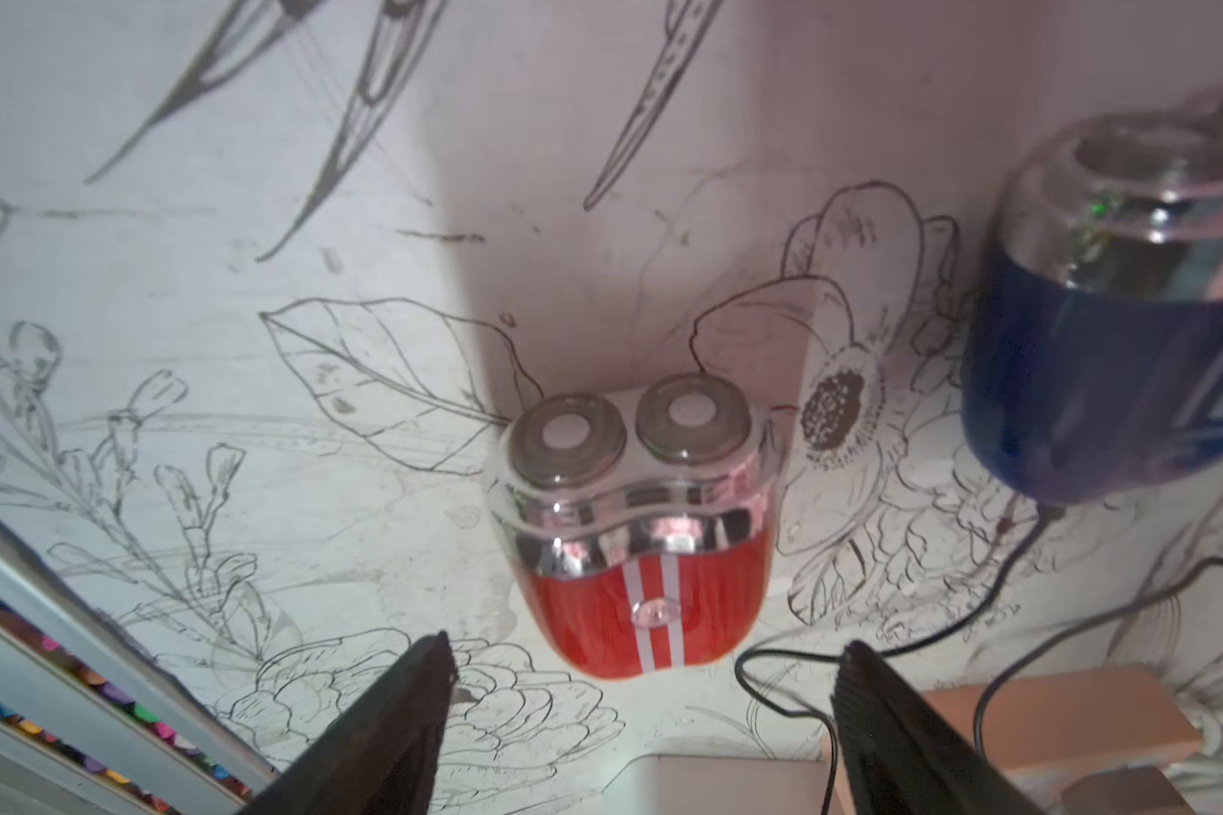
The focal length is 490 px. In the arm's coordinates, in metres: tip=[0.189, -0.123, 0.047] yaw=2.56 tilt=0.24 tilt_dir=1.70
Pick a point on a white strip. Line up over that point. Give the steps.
White strip: pixel (666, 560)
Going straight down, the gripper lands at: (641, 633)
Offset right in the image ≈ 0.005 m
Offset up in the image ≈ 0.024 m
Image right, in the arm's axes = (cos(yaw), sin(yaw)) = (cos(2.56), sin(2.56)) = (-0.836, 0.549)
Image up, in the arm's axes = (-sin(yaw), cos(yaw)) = (-0.549, -0.836)
Move = offset right × image right + offset up × image up = 0.005 × (-0.836, 0.549) + 0.024 × (-0.549, -0.836) = (-0.017, -0.017) m
Target = tip + move = (0.189, -0.123) + (-0.017, -0.017) = (0.172, -0.140) m
Length of the move = √((-0.017)² + (-0.017)²) = 0.024 m
Lined up before moving (within 0.02 m)? 0.024 ≥ 0.02, so no
